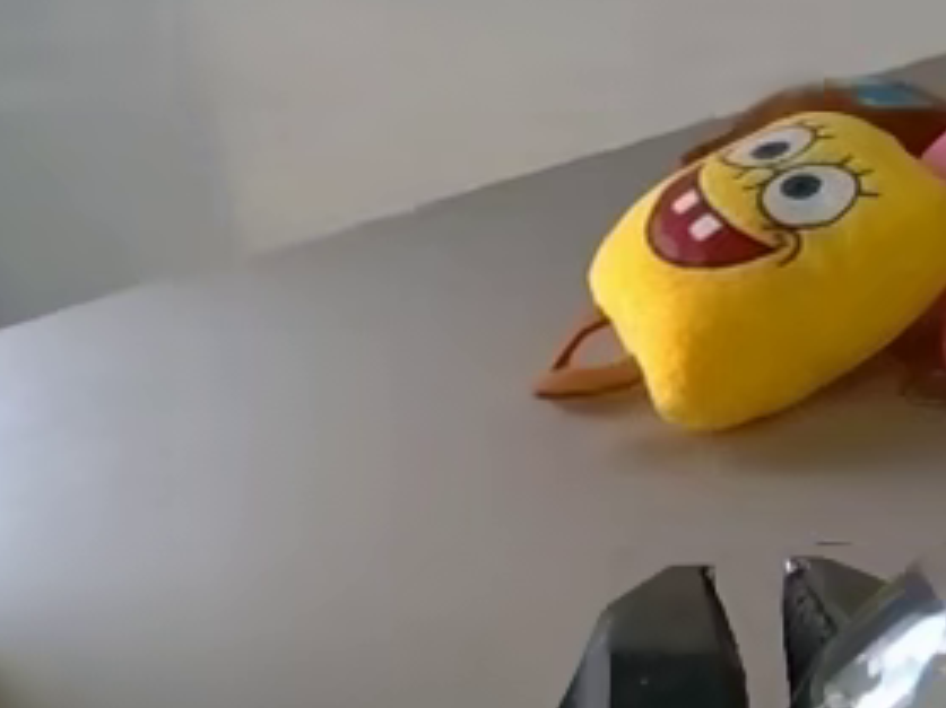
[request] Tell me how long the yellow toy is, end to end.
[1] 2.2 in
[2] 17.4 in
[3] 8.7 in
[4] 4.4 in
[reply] 4
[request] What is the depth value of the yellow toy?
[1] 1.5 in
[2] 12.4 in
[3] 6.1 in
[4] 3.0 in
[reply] 2
